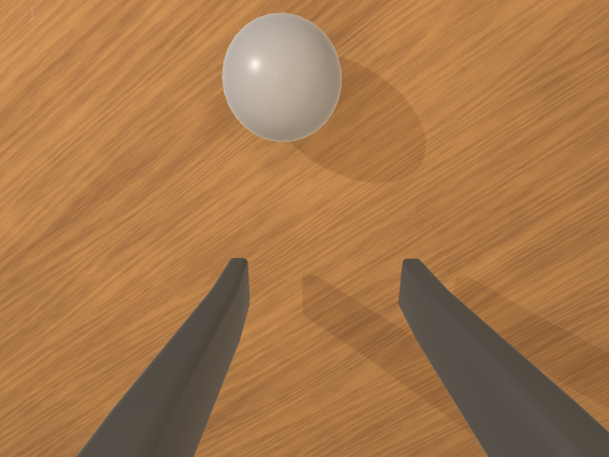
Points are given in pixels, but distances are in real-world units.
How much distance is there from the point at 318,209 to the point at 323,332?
70mm

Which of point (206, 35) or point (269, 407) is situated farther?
point (269, 407)

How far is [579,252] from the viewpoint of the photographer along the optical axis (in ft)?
0.597

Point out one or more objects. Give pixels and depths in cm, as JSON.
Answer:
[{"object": "ball", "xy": [282, 77], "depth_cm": 10.9}]

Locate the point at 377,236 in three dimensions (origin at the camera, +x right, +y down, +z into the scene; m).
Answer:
(0.036, 0.004, 0.175)

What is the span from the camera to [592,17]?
0.477 ft

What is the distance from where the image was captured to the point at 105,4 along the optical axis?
0.453ft

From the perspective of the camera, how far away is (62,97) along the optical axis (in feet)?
0.488

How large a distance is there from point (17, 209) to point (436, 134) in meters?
0.194

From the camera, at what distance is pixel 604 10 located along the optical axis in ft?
0.475

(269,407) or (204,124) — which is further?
(269,407)

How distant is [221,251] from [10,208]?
9.7 centimetres

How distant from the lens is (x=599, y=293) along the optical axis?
191mm

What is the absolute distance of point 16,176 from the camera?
0.159m

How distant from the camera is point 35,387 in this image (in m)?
0.199

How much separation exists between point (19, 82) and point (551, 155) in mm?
233

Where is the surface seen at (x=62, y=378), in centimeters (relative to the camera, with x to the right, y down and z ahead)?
(-13.4, 8.3, 19.7)

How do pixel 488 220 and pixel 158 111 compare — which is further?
pixel 488 220
